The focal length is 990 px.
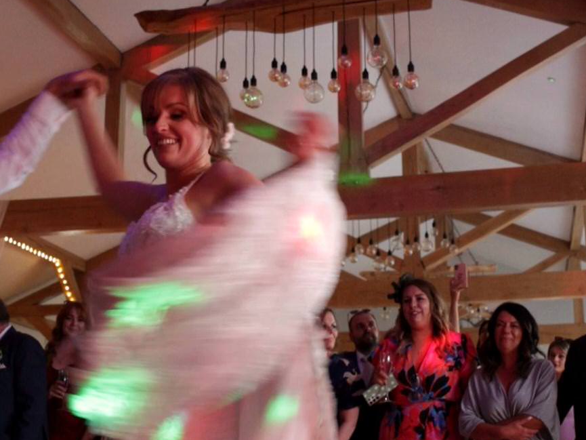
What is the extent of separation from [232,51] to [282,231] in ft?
25.2

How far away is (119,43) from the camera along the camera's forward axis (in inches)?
343

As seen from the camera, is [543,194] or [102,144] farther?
[543,194]

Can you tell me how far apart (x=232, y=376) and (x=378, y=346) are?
293 centimetres

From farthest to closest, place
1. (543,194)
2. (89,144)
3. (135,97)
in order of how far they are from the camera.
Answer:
1. (135,97)
2. (543,194)
3. (89,144)

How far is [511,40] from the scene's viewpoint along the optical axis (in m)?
8.49

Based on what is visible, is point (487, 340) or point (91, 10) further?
point (91, 10)

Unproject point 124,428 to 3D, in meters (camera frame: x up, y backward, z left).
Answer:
(-0.32, -1.51, 0.26)

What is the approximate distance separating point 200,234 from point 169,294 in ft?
0.35

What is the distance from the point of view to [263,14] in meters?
6.06

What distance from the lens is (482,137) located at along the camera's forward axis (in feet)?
37.1

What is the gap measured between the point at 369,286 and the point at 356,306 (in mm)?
931

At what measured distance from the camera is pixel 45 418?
415 centimetres

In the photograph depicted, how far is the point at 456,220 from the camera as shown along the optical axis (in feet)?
50.0

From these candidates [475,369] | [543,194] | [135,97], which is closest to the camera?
[475,369]

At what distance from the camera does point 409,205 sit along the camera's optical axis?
7.36 metres

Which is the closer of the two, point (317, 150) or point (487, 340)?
point (317, 150)

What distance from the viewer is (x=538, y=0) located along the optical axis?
24.5 ft

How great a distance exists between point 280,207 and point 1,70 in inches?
284

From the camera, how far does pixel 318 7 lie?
231 inches

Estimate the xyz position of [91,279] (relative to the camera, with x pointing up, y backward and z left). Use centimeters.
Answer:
(-10, -161, 33)

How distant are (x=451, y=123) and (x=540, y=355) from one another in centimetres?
725

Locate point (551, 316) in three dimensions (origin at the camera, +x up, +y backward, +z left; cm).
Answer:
(-175, -1796, -467)
